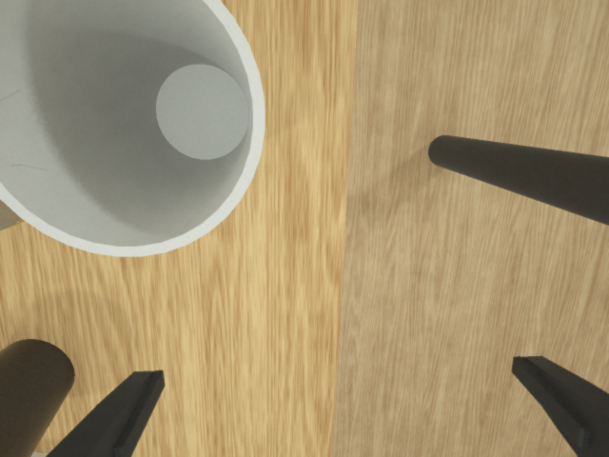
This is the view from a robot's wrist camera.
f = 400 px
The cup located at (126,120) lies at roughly 17.2 centimeters from the camera.
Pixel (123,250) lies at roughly 10.8 centimeters from the camera.
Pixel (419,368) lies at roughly 134.6 centimeters from the camera.
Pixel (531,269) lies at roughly 126.0 centimeters from the camera.
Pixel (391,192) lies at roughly 117.1 centimeters from the camera.
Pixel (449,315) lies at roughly 129.3 centimeters from the camera.
